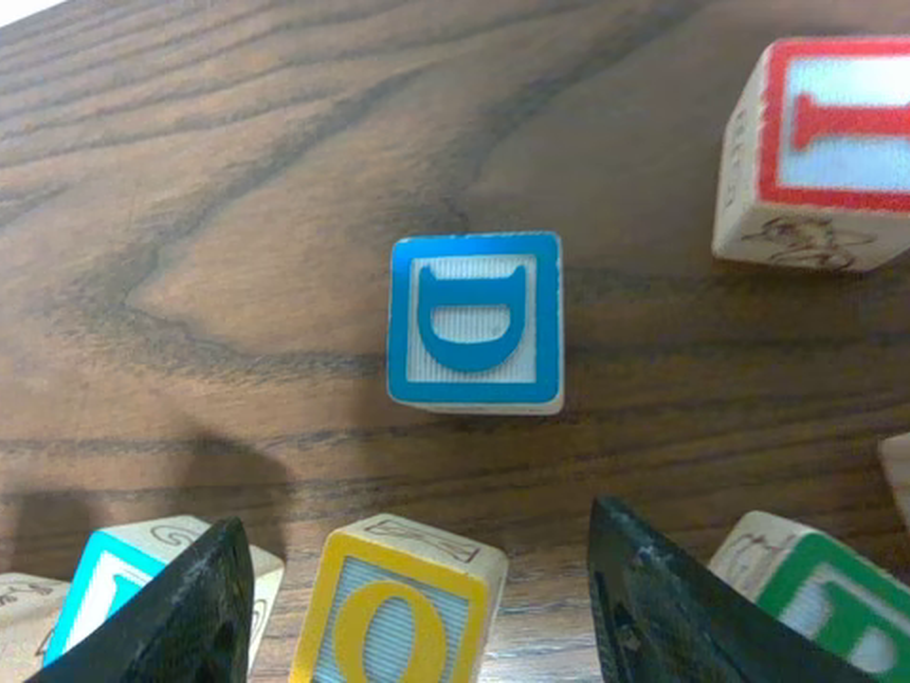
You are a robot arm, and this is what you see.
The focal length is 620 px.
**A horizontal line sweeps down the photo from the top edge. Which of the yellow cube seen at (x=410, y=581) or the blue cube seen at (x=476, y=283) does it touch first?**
the blue cube

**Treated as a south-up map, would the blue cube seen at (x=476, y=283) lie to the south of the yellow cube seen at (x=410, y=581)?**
yes

